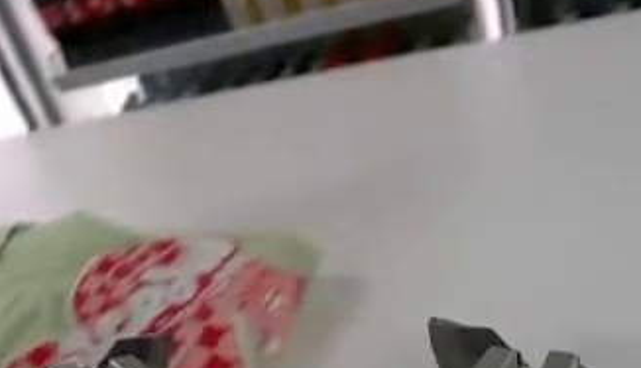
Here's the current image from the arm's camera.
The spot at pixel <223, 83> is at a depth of 148.4 cm.
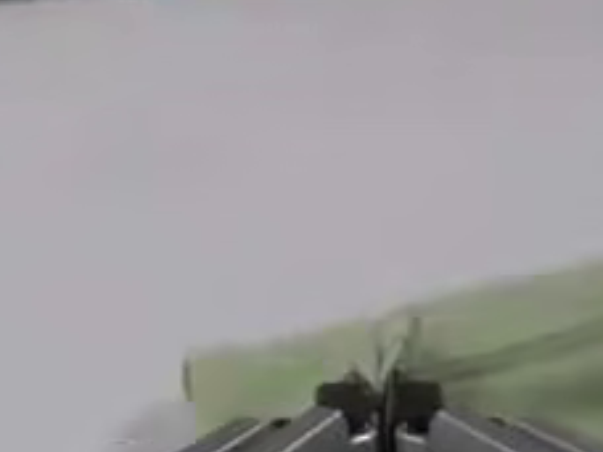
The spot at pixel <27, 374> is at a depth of 29.6 cm.
